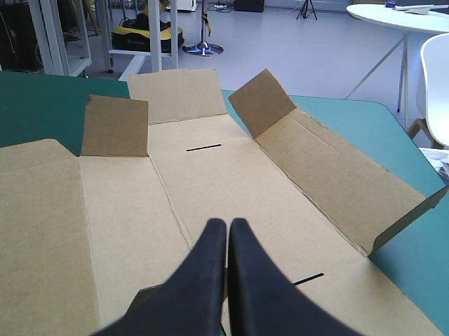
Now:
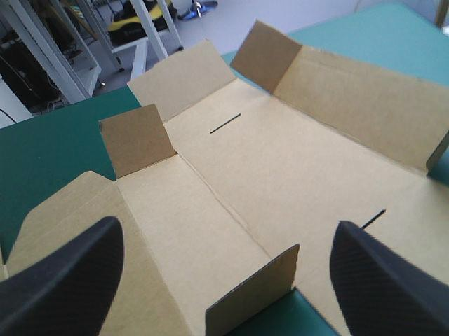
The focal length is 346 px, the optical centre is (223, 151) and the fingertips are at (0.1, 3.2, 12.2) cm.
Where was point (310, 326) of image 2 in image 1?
out of view
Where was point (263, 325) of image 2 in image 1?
out of view
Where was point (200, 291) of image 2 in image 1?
[124, 287]
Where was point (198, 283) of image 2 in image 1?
[124, 278]
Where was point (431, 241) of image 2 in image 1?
[354, 315]
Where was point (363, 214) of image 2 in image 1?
[302, 271]
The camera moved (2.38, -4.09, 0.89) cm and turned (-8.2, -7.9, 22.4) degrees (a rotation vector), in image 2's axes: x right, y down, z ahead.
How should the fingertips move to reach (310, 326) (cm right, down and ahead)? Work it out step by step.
Same point in image 1: out of view, so can't triangulate
Estimated depth ≈ 29.1 cm
Right of the camera ≈ 7.2 cm
Down from the camera ≈ 14.6 cm
From the fingertips = (right, down, depth) - fingertips = (7.2, 14.6, 29.1) - (0.1, 3.2, 12.2) = (7.1, 11.4, 16.9) cm
Between the fingers? no
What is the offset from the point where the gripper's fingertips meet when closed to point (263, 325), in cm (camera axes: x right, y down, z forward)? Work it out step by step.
Same point in image 1: out of view, so can't triangulate
Estimated depth ≈ 30.3 cm
Right of the camera = (x - centre x) * depth / focal length = (263 - 223) * 30.3 / 346 = 3.5 cm
Down from the camera = (y - centre y) * depth / focal length = (325 - 151) * 30.3 / 346 = 15.2 cm
From the fingertips = (right, down, depth) - fingertips = (3.5, 15.2, 30.3) - (0.1, 3.2, 12.2) = (3.4, 12.0, 18.1) cm
Between the fingers? no
